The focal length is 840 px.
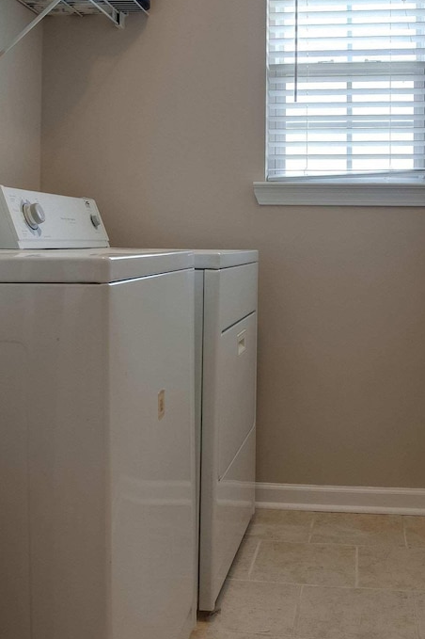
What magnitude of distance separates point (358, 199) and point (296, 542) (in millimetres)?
1149

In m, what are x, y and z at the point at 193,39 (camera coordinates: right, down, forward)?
(-0.07, -0.96, 2.91)

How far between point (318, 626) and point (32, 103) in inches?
76.1

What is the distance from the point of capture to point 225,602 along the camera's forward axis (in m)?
2.18

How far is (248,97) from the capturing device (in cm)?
290

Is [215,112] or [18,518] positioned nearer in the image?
[18,518]

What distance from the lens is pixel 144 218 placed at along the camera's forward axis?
2.96m

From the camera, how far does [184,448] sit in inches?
69.0

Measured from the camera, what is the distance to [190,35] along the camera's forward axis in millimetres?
2910

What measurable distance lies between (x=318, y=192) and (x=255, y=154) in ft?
0.83

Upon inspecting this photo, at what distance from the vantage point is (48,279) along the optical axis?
3.95ft

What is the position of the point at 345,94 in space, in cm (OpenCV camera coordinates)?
(45, -76, 289)

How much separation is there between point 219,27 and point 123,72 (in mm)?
362

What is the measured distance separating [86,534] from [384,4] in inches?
88.9

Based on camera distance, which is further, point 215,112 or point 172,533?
point 215,112

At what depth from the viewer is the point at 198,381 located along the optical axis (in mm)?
2049

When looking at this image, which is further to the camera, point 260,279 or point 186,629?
point 260,279

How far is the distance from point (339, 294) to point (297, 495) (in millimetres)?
720

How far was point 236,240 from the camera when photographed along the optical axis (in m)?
2.94

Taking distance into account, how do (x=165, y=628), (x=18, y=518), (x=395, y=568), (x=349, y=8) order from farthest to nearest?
(x=349, y=8), (x=395, y=568), (x=165, y=628), (x=18, y=518)

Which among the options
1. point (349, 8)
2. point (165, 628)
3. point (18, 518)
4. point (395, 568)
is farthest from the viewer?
point (349, 8)

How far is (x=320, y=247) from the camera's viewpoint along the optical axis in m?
2.90

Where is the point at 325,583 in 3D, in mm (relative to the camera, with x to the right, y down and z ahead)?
(312, 726, 2307)
